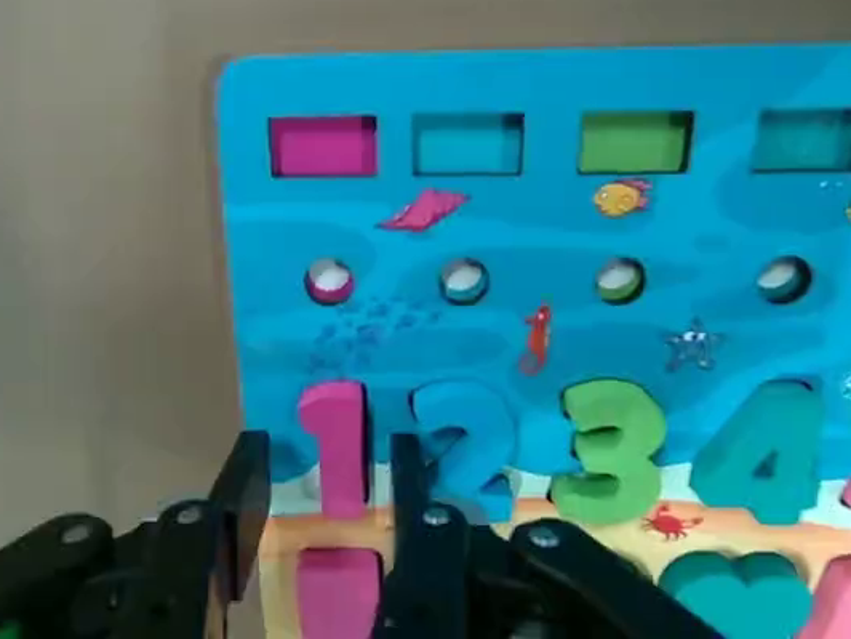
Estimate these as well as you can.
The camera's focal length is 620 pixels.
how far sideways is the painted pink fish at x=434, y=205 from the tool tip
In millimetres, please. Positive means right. 25
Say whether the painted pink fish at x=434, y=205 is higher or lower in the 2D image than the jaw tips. higher
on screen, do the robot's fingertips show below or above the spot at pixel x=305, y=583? above
